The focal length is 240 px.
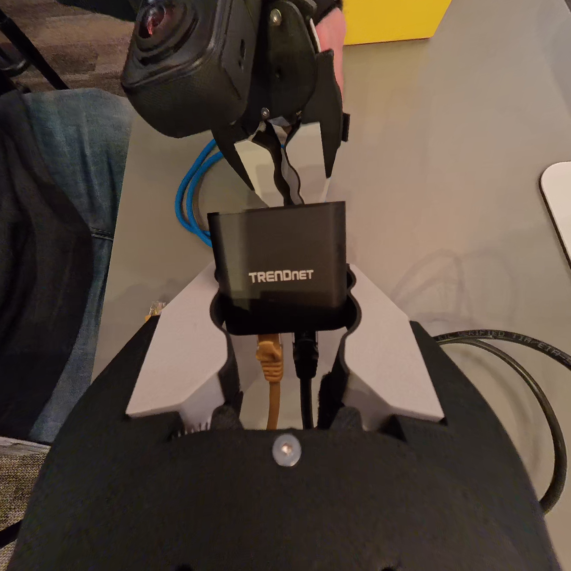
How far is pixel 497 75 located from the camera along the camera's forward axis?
0.964 feet

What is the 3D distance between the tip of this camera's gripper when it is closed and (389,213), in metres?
0.16

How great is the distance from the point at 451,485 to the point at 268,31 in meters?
0.19

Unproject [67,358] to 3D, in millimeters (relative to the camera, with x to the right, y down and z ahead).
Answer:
(-225, 76, 248)

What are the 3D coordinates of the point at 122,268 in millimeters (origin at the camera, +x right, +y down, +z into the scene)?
(-168, -18, 247)

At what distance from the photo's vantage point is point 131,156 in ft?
0.93

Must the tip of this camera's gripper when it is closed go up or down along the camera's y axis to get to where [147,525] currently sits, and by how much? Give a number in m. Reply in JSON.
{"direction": "down", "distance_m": 0.055}

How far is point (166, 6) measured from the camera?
76 millimetres

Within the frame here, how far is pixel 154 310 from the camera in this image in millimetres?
232

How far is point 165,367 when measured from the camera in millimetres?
71

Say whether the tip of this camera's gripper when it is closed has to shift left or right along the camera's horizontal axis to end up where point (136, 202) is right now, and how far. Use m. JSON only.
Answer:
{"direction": "left", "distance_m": 0.167}

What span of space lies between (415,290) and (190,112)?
223 millimetres

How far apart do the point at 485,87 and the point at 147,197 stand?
42.1 cm

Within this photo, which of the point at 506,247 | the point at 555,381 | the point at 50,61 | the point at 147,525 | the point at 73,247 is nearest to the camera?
the point at 147,525

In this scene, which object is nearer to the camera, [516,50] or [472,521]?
[472,521]

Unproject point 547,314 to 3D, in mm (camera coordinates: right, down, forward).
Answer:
(238, 26, 217)

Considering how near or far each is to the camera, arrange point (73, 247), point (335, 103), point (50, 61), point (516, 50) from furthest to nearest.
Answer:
point (50, 61)
point (516, 50)
point (73, 247)
point (335, 103)

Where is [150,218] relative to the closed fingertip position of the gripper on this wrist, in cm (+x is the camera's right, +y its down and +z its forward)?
(-14.8, -5.8, 10.9)

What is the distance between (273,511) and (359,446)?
0.02 metres

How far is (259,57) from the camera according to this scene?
13.2 cm

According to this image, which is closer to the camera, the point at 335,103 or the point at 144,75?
the point at 144,75

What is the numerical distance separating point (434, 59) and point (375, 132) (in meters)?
0.14

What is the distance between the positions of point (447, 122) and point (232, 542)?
387 millimetres

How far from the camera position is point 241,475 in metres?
0.05

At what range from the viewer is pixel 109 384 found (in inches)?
2.60

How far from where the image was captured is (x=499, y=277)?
228 mm

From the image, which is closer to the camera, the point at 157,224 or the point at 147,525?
the point at 147,525
